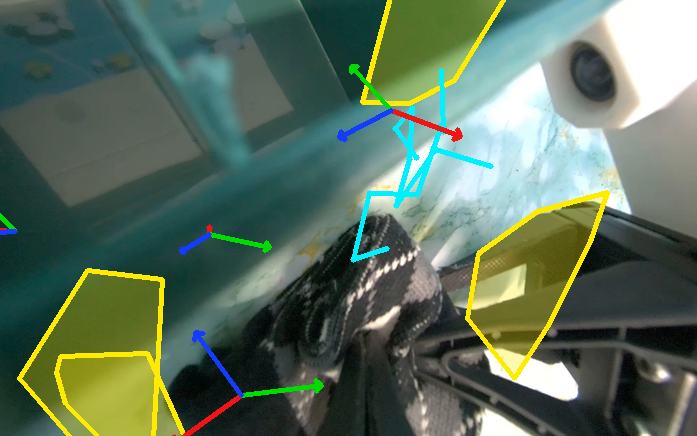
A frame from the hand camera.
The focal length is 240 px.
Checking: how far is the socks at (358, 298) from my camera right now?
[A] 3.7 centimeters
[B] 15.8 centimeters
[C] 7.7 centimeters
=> C
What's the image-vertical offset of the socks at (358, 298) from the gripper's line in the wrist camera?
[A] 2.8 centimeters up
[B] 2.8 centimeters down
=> A
